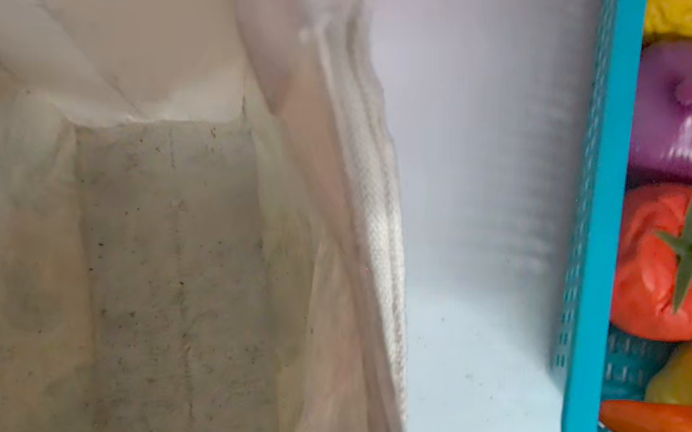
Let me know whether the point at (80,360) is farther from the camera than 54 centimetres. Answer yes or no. no
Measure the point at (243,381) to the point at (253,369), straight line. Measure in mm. about 8 millimetres
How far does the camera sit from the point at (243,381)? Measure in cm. about 31.1 centimetres
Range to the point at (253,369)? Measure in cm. about 31.2 centimetres
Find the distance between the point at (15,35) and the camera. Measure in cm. about 21.0 centimetres
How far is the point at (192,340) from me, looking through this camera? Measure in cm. about 31.3 centimetres
